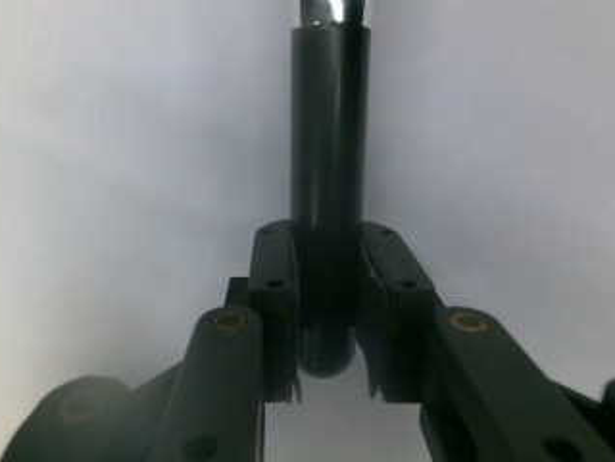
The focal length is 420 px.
1. is the spot at (335,22) nearer to camera compared to the spot at (602,362)
Return a boolean.
True
2. Has the spot at (98,272) got more than 0.05 m of space between it and the camera? Return a boolean.
True
3. Please report the distance between the lens and the spot at (427,395). I need it in meters.
Around 0.07 m
